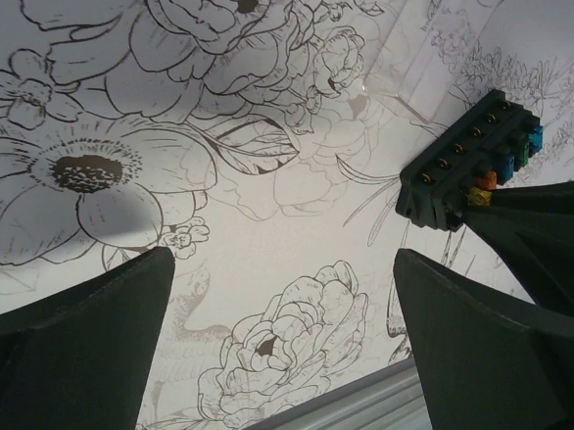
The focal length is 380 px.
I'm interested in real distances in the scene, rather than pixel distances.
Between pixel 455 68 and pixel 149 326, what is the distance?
215 millimetres

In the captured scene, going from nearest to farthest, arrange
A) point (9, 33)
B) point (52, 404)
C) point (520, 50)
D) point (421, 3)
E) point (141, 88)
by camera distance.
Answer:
point (52, 404) → point (9, 33) → point (141, 88) → point (421, 3) → point (520, 50)

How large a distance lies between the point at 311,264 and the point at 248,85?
0.377 ft

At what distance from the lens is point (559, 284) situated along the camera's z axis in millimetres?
194

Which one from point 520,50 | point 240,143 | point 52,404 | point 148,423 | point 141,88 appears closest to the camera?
point 52,404

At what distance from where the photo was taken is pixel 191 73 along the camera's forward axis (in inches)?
5.62

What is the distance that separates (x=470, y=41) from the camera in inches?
8.70

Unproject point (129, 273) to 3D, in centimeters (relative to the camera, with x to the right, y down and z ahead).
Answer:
(-4.6, 1.7, 11.2)

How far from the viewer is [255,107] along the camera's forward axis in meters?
0.163

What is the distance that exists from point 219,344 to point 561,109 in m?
0.336

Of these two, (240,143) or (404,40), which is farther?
(404,40)

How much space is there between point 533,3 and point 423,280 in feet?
0.743

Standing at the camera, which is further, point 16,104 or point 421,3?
point 421,3

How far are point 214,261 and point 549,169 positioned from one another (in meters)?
0.346

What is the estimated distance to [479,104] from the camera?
0.250m

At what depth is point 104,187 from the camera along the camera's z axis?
0.143 metres

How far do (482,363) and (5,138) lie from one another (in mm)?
148

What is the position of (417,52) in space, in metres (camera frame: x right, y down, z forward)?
(0.070, -0.087, 0.202)

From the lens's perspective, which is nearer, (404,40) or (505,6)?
(404,40)

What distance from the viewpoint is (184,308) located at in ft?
0.625

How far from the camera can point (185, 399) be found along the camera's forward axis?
221mm

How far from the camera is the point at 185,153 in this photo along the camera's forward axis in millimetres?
155

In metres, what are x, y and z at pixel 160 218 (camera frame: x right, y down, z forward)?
(-0.054, 0.002, 0.162)
